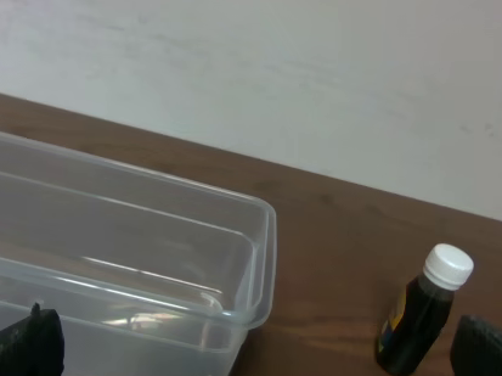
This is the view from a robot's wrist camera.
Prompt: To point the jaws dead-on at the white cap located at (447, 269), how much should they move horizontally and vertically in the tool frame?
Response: Right 5.3 in and down 3.5 in

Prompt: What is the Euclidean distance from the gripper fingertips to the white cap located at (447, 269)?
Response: 9.0 in

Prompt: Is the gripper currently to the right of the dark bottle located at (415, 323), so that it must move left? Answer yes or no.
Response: No

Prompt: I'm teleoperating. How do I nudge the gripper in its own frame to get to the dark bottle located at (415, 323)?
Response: Right 4.7 in, down 5.3 in and forward 6.3 in

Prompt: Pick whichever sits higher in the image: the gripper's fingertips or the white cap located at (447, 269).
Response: The white cap located at (447, 269)

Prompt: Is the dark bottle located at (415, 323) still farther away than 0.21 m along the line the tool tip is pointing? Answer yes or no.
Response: No

